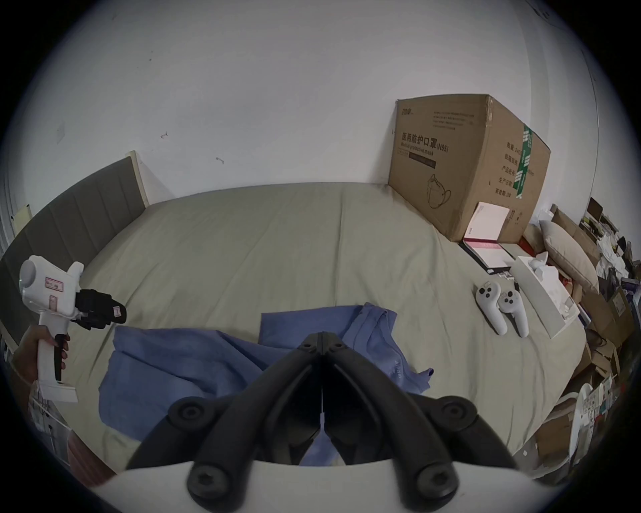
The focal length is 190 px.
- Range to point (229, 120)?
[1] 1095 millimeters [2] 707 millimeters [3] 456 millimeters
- [2]
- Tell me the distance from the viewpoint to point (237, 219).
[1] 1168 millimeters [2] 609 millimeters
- [2]
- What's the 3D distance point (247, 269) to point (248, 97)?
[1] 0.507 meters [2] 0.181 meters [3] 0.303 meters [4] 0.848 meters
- [4]
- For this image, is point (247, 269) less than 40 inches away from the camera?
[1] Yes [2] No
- [1]
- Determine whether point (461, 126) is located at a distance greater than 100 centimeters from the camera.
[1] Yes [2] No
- [2]
